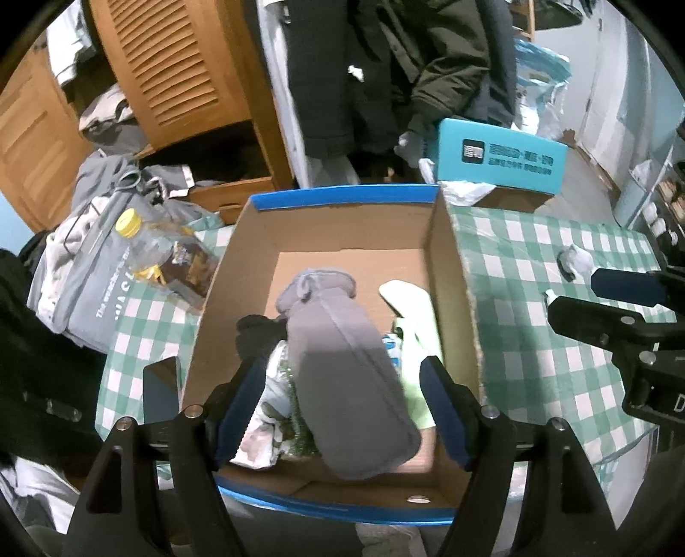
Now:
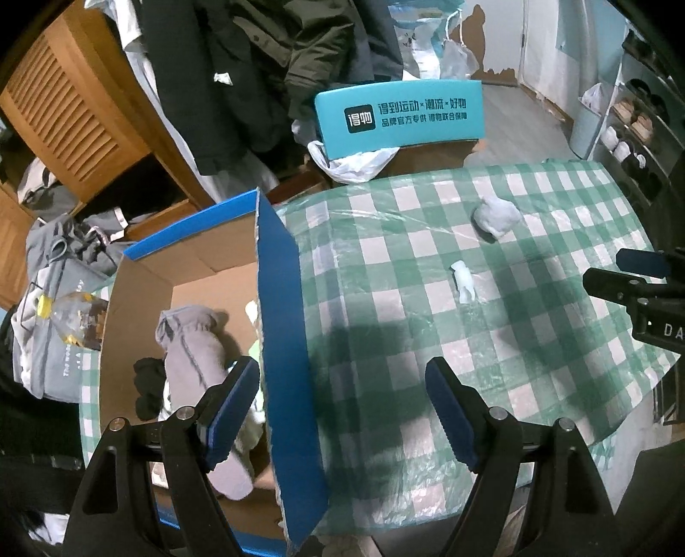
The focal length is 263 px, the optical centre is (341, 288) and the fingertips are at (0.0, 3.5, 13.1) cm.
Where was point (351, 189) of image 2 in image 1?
[474, 210]
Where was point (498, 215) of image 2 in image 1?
[582, 260]
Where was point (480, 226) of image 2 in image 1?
[565, 267]
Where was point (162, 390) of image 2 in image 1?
[271, 356]
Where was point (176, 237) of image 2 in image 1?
[326, 200]
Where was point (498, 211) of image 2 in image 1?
[582, 258]
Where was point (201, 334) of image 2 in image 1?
[350, 302]
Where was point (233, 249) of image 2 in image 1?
[379, 231]
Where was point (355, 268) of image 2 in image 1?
[482, 277]
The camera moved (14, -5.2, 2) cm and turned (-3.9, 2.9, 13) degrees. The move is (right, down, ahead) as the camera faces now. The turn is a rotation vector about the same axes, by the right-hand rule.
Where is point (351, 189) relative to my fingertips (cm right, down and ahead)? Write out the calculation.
Same point in image 1: (474, 210)
Lens distortion: too large to triangulate
Depth by eye ≈ 33.5 cm
Right of the camera ≈ 1.4 cm
Down from the camera ≈ -13.3 cm
Offset = (right, down, depth) - fingertips = (1.4, -13.3, 33.5) - (0.0, 3.5, 13.1) = (1.4, -16.8, 20.4) cm
Would the fingertips close on that exact spot? no
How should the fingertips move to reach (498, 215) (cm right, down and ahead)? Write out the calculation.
Same point in image 1: (582, 260)
Lens distortion: too large to triangulate
Depth by eye ≈ 25.6 cm
Right of the camera ≈ 18.3 cm
Down from the camera ≈ -8.5 cm
Offset = (right, down, depth) - fingertips = (18.3, -8.5, 25.6) - (0.0, 3.5, 13.1) = (18.3, -12.0, 12.5) cm
Would the fingertips close on that exact spot? no
